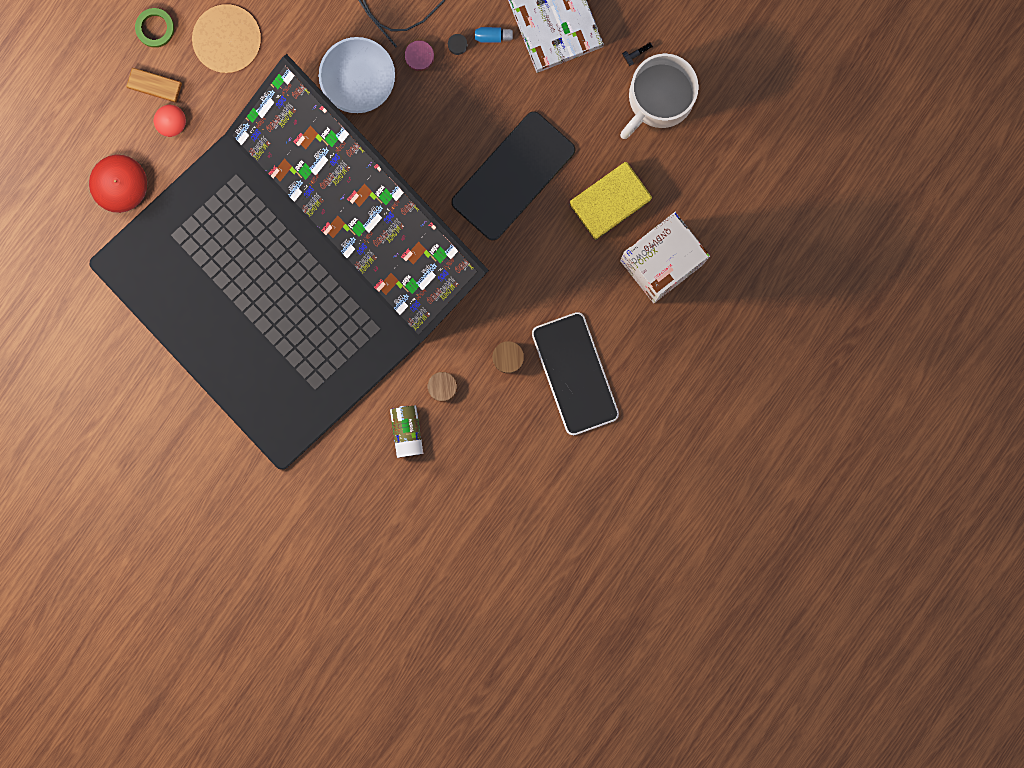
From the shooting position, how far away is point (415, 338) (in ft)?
17.559

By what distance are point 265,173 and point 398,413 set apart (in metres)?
0.342

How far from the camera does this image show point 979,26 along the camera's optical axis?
17.631 feet

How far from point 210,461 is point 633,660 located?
0.581 m

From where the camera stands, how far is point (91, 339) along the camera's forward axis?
5.364 m

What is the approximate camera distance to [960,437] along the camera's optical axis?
17.586ft

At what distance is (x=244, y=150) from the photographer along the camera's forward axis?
535.4 centimetres

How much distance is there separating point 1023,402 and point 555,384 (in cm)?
58.3

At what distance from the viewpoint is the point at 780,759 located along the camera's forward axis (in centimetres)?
535.0

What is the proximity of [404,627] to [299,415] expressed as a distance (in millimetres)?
294

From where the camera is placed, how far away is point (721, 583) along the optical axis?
5356 millimetres

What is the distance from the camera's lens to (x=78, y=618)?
5.355 m

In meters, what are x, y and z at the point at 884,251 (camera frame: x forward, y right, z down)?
(5.367, 0.464, -0.165)

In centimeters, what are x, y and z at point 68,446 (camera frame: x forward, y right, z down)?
(536.0, -55.2, 7.8)
